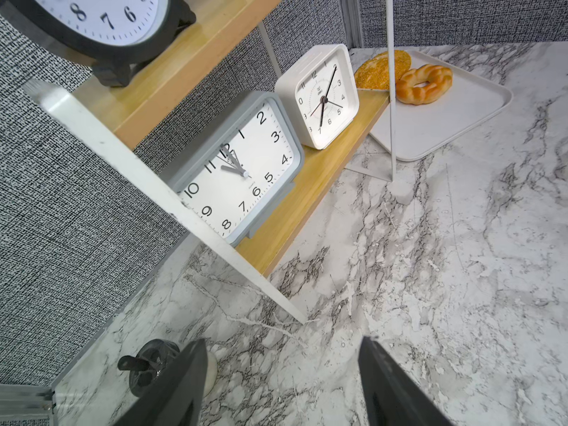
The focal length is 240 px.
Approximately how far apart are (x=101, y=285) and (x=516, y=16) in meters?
1.04

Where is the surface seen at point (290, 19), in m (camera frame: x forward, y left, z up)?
(0.618, -0.016, 0.464)

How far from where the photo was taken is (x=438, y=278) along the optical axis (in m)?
0.33

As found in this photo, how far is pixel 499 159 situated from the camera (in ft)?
1.25

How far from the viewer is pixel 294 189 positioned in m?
0.29

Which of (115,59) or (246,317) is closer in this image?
(115,59)

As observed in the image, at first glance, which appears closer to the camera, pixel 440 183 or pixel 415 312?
pixel 415 312

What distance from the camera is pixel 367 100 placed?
32.8 cm

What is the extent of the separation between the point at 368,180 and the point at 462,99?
0.782 feet

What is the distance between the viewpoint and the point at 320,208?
455 mm

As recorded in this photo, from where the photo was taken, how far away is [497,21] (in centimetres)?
53.8

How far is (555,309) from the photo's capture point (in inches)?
10.63

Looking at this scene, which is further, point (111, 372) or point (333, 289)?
point (111, 372)

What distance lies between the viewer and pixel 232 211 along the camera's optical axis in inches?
9.97

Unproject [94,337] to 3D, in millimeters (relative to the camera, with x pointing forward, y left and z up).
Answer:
(500, 411, -253)

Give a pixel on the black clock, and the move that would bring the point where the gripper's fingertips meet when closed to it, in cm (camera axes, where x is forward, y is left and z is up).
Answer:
(113, 22), offset (5.8, 10.8, 16.7)

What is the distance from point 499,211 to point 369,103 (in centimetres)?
23.3

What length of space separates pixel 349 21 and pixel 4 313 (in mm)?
1056
